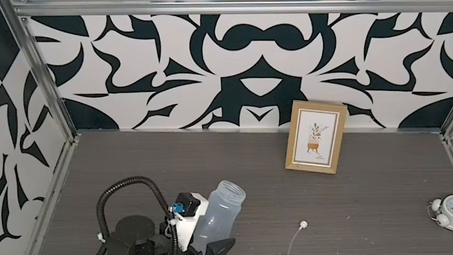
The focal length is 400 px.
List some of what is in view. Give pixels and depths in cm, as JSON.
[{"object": "wooden picture frame", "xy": [317, 129], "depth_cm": 109.1}]
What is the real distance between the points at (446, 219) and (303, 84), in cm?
52.5
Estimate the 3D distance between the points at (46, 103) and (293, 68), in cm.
71.1
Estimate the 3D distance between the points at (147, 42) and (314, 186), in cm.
58.4
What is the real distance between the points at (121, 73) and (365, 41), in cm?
66.4
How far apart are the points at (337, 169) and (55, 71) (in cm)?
82.5
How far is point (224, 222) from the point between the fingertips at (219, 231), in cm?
5.4
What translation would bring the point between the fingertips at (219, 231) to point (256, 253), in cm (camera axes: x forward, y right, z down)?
21.2, 7.7, 8.3
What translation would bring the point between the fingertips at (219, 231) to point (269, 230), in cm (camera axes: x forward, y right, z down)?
26.5, 11.0, 3.5
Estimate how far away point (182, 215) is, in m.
0.63
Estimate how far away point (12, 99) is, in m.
0.98
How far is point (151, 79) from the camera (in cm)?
112.7
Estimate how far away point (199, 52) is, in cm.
106.9
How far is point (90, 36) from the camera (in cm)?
102.6
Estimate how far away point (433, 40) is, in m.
1.05
